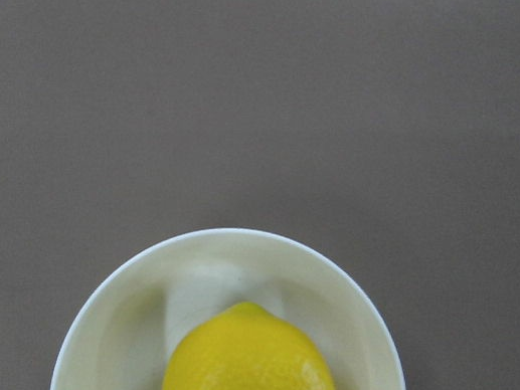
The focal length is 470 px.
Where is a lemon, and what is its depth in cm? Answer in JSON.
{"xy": [247, 384], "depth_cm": 15.4}
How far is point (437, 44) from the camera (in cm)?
22.6
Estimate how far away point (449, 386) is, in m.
0.204
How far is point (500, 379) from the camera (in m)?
0.204
